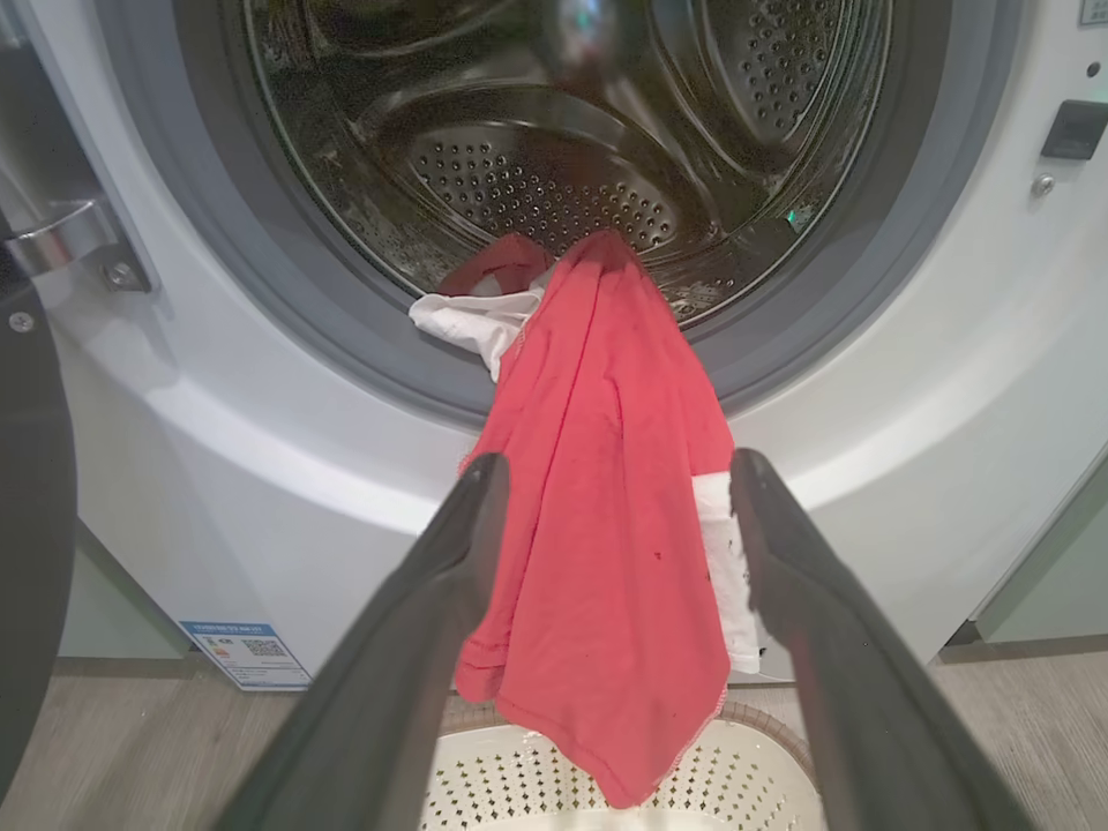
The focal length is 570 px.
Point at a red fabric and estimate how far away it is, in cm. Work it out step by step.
Position in the image: (594, 659)
Endpoints: (584, 768), (626, 245)
Size in the image = sqrt((626 - 584)^2 + (768 - 245)^2) = 525 px
Actual size: about 31.1 cm
Distance = focal length * actual size / size in the image = 570 * 31.1 / 525 = 33.8 cm
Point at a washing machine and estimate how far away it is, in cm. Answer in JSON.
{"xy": [943, 197], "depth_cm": 23.1}
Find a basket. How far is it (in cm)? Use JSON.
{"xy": [507, 786], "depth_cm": 40.2}
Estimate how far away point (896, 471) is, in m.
0.315
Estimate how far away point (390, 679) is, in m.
0.065
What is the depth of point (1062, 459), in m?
0.315
